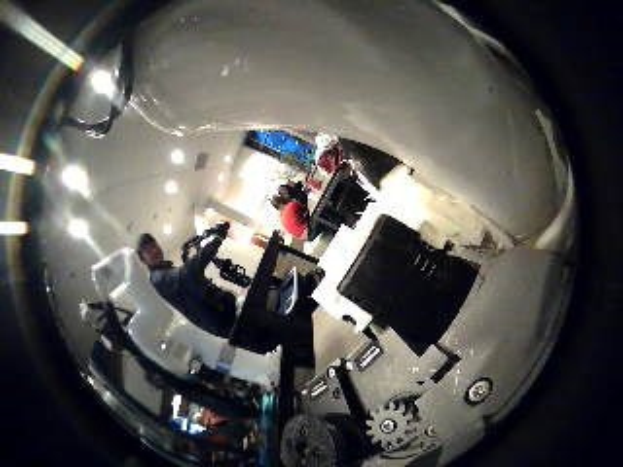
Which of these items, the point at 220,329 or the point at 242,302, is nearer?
the point at 242,302

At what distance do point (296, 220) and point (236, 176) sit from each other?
16.485 feet

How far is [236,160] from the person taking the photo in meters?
5.415

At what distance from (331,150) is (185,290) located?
4.879 ft

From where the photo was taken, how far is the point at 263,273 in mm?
814

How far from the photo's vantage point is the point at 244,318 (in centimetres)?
53.7

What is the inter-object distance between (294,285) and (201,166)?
5085 millimetres

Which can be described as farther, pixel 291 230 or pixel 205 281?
pixel 291 230

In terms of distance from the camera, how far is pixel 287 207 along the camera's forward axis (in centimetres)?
190.4

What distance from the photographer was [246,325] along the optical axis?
1.781 feet

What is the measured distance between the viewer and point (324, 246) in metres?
2.017

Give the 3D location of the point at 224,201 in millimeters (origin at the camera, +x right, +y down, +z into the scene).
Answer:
(-3448, -1179, 5484)

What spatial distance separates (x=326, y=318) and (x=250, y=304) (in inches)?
16.03

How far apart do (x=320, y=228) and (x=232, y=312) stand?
1.442 m

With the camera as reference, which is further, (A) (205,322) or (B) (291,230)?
(B) (291,230)

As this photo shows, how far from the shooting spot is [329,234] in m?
2.021

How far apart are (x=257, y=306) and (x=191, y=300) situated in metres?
0.502

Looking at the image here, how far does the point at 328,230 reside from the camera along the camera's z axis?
2.016 metres

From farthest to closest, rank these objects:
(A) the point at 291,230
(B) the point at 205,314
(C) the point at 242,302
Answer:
(A) the point at 291,230 → (B) the point at 205,314 → (C) the point at 242,302

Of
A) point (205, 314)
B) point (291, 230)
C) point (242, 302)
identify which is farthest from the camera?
point (291, 230)

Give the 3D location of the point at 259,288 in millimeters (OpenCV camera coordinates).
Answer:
(-250, 299, 699)

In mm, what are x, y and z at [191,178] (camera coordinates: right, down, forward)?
(-3598, -1600, 3611)

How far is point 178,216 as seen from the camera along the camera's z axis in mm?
3613
